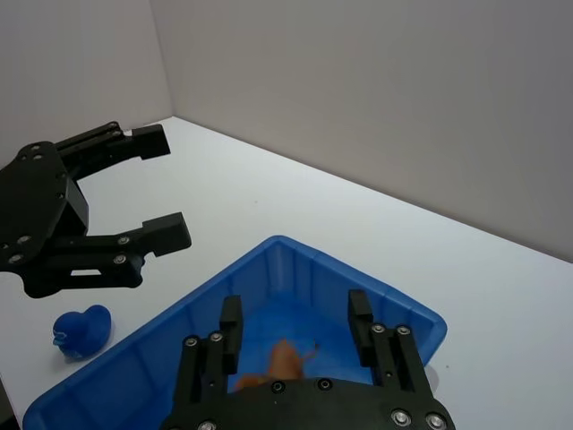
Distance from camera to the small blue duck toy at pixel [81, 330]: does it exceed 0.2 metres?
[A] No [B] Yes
[B] Yes
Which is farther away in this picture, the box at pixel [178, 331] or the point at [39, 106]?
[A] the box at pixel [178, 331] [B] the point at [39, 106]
[B] the point at [39, 106]
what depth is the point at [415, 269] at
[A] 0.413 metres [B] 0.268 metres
[A] 0.413 metres
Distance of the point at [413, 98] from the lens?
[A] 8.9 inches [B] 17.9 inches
[B] 17.9 inches
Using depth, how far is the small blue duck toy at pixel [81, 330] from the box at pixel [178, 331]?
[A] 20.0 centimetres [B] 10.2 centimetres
[B] 10.2 centimetres
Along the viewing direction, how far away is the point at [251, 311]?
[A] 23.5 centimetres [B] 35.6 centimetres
[B] 35.6 centimetres
